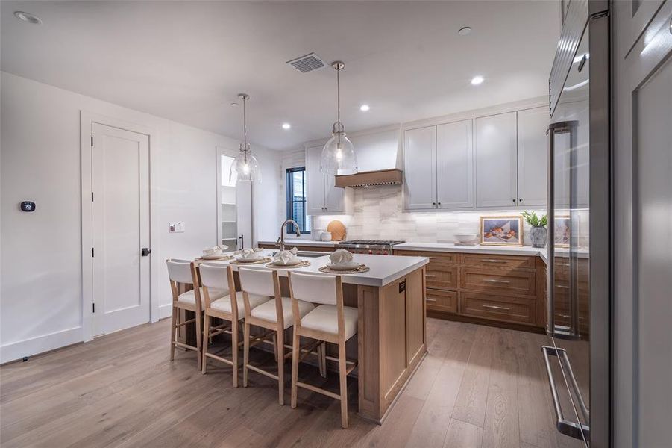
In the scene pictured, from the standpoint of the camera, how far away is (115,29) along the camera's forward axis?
7.06 ft

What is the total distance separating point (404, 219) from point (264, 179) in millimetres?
2782

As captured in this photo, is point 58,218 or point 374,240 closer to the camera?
point 58,218

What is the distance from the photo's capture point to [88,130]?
3293 millimetres

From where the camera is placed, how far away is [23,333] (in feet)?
9.30

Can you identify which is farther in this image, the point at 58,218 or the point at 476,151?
the point at 476,151

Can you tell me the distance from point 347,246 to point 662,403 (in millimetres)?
3941

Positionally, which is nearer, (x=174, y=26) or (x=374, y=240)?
(x=174, y=26)

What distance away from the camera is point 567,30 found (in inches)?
41.3

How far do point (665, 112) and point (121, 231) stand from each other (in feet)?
14.5

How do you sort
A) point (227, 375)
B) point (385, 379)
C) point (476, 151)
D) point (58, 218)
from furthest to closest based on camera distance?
point (476, 151)
point (58, 218)
point (227, 375)
point (385, 379)

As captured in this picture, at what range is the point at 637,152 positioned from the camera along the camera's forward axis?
62 cm

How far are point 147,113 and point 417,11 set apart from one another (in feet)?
11.5

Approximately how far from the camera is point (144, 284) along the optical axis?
3.80 metres

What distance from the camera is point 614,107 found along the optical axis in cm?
72

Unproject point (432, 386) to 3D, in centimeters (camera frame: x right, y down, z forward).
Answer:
(74, 125, 227)

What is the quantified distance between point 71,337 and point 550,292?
14.0 ft

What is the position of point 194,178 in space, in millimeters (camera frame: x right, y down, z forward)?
(-2117, -674, 4402)

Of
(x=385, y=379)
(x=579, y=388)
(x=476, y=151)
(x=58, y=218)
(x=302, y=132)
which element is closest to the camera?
(x=579, y=388)

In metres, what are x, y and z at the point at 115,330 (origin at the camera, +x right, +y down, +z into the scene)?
(-2.62, 1.26, 3.51)

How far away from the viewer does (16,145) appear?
2.82 meters

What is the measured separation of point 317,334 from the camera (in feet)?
6.40

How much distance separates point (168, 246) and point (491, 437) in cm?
410
